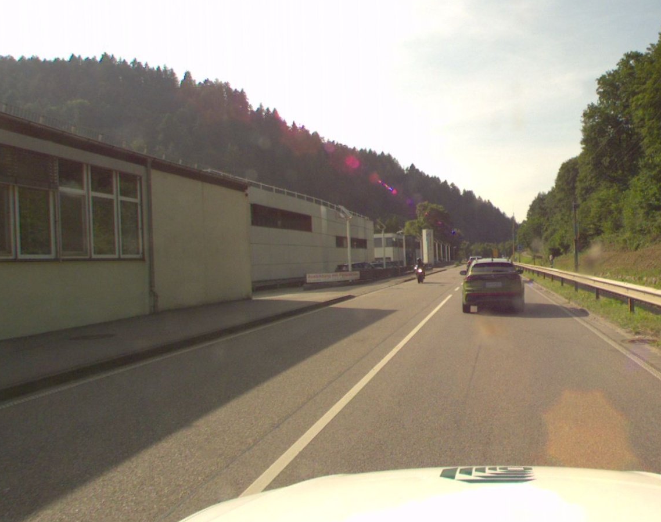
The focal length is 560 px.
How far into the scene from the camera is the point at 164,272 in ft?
57.1

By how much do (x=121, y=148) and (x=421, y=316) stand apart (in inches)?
339

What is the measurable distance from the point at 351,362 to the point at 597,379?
368cm

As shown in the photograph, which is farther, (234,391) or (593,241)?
(593,241)

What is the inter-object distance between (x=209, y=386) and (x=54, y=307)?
23.9ft

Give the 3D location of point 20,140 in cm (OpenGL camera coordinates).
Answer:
(-559, 228, -1266)

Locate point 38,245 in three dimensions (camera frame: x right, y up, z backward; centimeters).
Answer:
(-572, 33, -1367)

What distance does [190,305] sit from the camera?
1863cm

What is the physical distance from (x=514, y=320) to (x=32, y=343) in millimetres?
9590

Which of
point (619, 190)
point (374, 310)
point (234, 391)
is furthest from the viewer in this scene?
point (619, 190)

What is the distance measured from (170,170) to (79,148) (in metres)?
3.60

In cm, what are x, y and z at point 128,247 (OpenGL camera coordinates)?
(-486, 36, -1634)

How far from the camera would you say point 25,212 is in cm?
1371

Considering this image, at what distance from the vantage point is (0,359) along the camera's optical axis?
10076 millimetres

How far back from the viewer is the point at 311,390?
22.9ft

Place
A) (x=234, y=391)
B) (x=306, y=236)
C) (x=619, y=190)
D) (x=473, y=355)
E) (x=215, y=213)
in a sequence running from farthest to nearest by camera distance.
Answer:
(x=619, y=190), (x=306, y=236), (x=215, y=213), (x=473, y=355), (x=234, y=391)

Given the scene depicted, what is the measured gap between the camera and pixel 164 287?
56.9ft

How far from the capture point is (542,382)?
20.6ft

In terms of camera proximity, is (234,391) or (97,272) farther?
(97,272)

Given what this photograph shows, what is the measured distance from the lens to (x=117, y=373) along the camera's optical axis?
9.11 metres

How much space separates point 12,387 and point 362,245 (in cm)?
6610

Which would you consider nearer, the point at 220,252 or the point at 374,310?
the point at 374,310

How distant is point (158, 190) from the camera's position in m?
17.3
